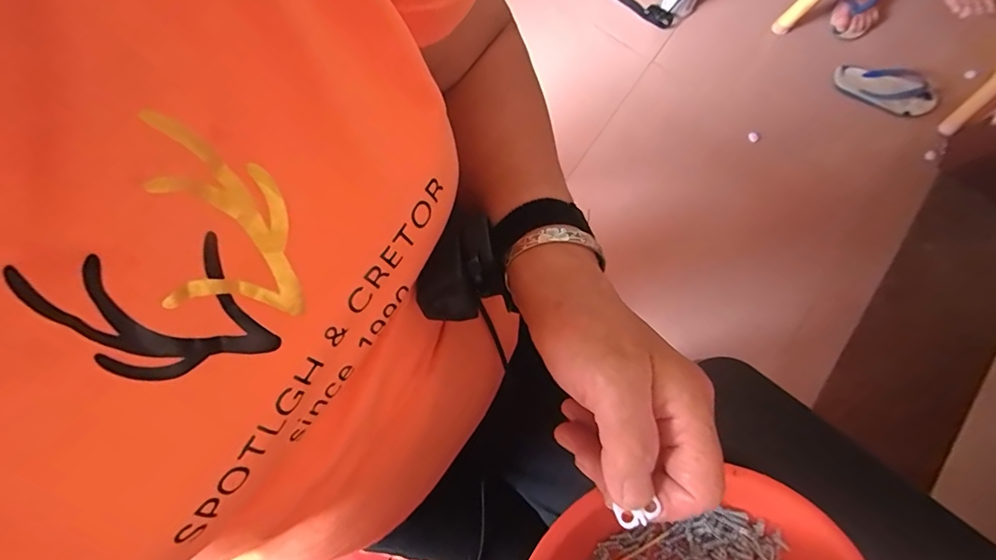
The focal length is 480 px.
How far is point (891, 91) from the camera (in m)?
1.174
